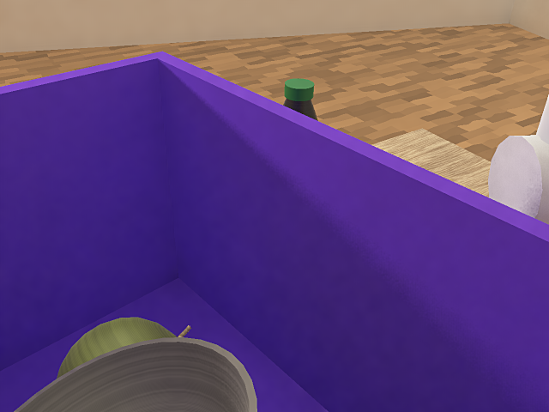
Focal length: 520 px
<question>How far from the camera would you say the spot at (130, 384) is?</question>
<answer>24.8cm</answer>
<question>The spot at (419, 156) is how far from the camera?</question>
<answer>73.9cm</answer>
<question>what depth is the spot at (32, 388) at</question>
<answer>39.9cm</answer>
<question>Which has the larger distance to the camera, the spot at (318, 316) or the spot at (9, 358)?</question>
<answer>the spot at (9, 358)</answer>
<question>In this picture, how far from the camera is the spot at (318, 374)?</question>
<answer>38.1cm</answer>
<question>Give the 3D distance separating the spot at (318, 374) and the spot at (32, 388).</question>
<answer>22.0cm</answer>
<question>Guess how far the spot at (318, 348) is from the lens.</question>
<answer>36.8cm</answer>
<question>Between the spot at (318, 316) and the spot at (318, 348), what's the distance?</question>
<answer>3.0cm</answer>
